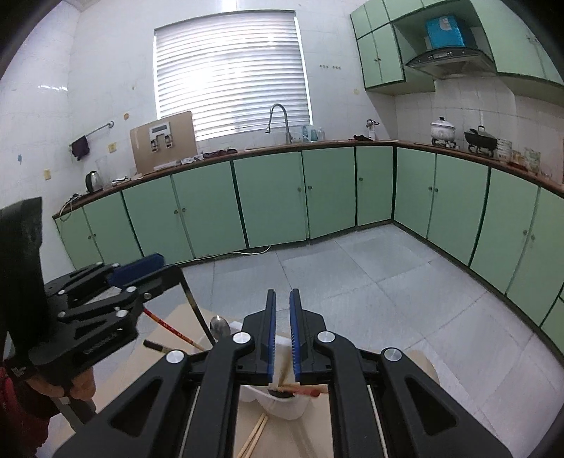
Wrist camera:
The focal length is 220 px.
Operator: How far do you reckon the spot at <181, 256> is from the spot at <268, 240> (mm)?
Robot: 697 millimeters
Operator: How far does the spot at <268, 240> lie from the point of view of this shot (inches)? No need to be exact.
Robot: 66 inches
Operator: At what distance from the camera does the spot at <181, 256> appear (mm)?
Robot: 1573 millimeters
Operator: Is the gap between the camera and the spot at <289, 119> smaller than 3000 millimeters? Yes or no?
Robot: yes
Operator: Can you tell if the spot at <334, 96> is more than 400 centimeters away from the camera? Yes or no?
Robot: no
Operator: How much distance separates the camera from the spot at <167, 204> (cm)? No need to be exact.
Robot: 139 centimeters
